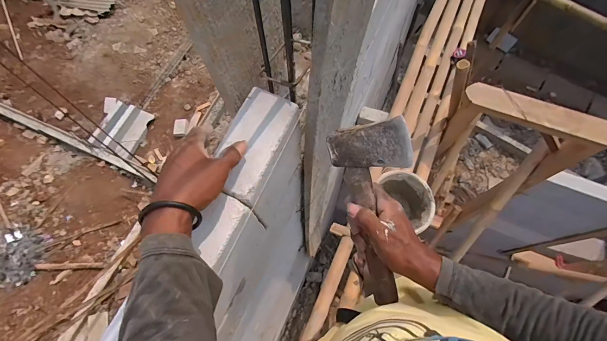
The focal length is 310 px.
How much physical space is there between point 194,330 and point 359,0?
387 mm

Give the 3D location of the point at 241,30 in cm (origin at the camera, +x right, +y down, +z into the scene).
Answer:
(-8.2, -18.6, 40.7)

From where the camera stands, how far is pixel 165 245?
0.28m

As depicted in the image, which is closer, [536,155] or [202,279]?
[202,279]

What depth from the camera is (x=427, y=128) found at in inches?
62.30

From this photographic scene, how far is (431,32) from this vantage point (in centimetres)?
174.7

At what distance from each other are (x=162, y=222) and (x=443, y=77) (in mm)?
1736

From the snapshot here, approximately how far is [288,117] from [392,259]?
0.23m

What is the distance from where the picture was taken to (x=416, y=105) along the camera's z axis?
1.62m

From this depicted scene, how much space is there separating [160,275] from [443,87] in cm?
170.2

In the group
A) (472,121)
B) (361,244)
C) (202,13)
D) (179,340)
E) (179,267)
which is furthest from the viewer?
(472,121)

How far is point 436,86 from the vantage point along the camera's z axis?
164.7cm

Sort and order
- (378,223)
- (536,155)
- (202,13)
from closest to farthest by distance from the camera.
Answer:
1. (202,13)
2. (378,223)
3. (536,155)

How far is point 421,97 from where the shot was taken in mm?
1623

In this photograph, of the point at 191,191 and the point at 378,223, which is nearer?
the point at 191,191

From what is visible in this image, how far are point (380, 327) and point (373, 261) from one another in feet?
0.38

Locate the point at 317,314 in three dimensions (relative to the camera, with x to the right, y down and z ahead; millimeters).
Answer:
(62, 616, 1317)

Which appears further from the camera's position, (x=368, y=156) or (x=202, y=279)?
(x=368, y=156)

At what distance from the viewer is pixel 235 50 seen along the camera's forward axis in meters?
0.42

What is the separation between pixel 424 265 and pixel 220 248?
0.25 meters

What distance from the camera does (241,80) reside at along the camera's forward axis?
461 mm

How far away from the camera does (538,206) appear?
172.1cm

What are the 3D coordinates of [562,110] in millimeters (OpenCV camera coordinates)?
(1026, -237, 1215)
